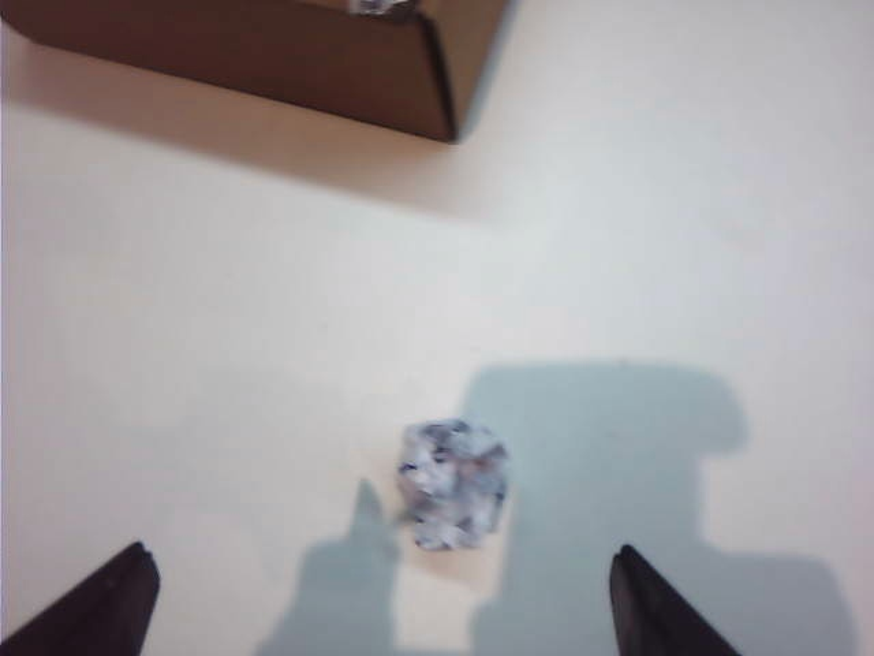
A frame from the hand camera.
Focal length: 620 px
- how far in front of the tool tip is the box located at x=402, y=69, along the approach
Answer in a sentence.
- Along the tool axis, the box located at x=402, y=69 sits beyond the tool tip by 5.8 in.
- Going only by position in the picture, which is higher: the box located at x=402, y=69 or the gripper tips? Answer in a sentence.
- The box located at x=402, y=69 is higher in the picture.
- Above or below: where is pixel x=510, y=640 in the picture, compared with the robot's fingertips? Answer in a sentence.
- Pixel x=510, y=640 appears below the robot's fingertips in the picture.
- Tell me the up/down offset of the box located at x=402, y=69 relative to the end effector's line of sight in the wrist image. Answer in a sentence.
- Seen from the wrist camera, the box located at x=402, y=69 sits off the gripper axis vertically, at 1.9 in up.
